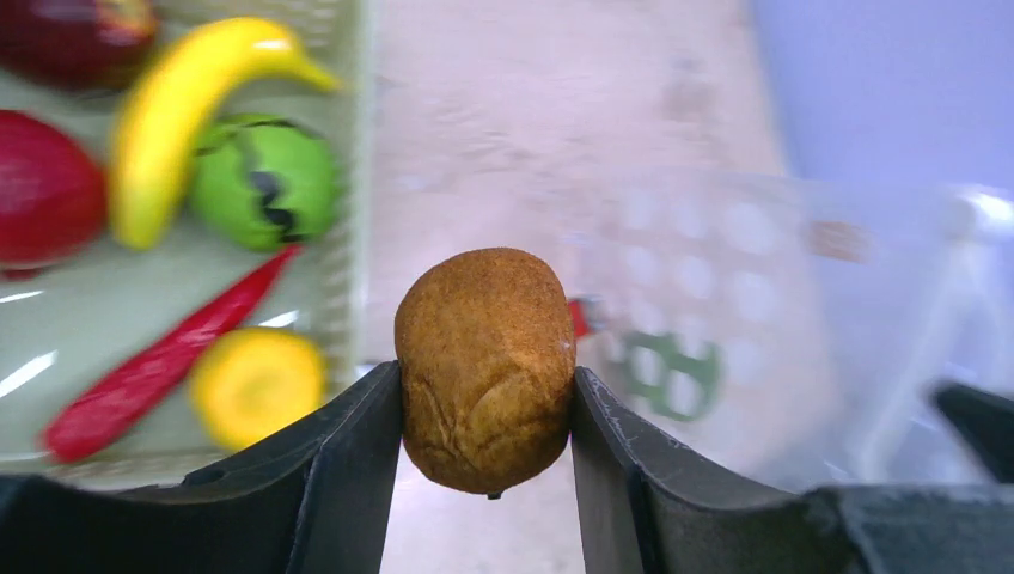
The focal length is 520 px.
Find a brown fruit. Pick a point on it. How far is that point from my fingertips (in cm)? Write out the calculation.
Where the fingertips would meet: at (488, 374), depth ≈ 14.8 cm
Brown fruit: at (486, 347), depth ≈ 12.5 cm
Ahead = object depth - fingertip depth = 12.5 - 14.8 = -2.3 cm
Right of the fingertips ≈ 0.1 cm
Down from the fingertips ≈ -1.0 cm
Total distance = sqrt(ahead^2 + right^2 + down^2) = sqrt((-2.3)^2 + 0.1^2 + (-1.0)^2) = 2.5 cm
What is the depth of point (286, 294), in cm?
34.3
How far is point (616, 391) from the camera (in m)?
0.449
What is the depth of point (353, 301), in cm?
29.8
